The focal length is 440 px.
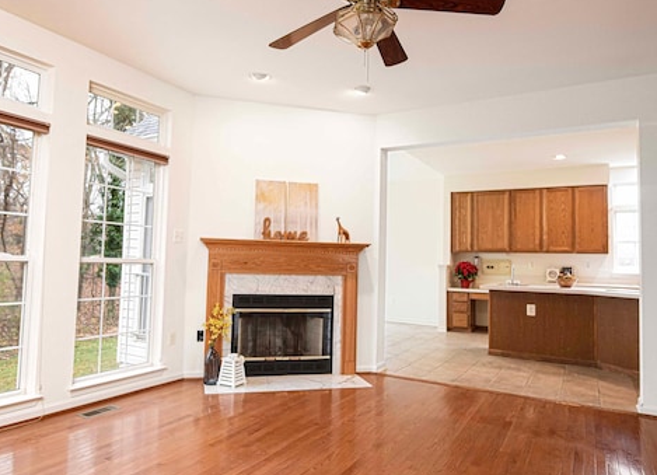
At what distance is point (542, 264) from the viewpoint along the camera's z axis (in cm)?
748

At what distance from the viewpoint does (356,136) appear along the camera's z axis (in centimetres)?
497

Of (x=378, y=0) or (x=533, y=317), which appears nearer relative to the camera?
(x=378, y=0)

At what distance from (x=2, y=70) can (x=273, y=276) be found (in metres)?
2.75

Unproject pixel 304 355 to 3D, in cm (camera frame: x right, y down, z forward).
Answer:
(-25, 126, 465)

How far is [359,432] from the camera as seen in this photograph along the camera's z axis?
307cm

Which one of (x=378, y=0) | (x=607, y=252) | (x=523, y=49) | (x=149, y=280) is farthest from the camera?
(x=607, y=252)

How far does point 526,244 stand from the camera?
739cm

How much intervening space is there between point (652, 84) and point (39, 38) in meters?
4.91

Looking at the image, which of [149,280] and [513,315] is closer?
[149,280]

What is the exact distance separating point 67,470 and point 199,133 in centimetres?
320

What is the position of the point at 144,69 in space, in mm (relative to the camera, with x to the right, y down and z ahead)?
(-1648, -1508, 3976)

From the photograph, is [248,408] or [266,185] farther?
[266,185]

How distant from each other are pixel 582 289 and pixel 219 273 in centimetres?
461

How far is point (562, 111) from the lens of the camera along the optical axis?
406cm

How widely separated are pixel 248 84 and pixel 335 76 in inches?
34.9

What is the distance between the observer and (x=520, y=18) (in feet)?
9.63

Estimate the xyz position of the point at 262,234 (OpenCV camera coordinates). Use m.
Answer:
(-0.69, -0.03, 4.58)

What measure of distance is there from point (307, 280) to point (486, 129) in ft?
7.84

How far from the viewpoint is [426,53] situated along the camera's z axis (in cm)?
346

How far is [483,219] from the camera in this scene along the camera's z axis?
779 cm

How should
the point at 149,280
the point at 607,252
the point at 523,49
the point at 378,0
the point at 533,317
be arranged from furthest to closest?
the point at 607,252, the point at 533,317, the point at 149,280, the point at 523,49, the point at 378,0

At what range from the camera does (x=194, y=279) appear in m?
4.46
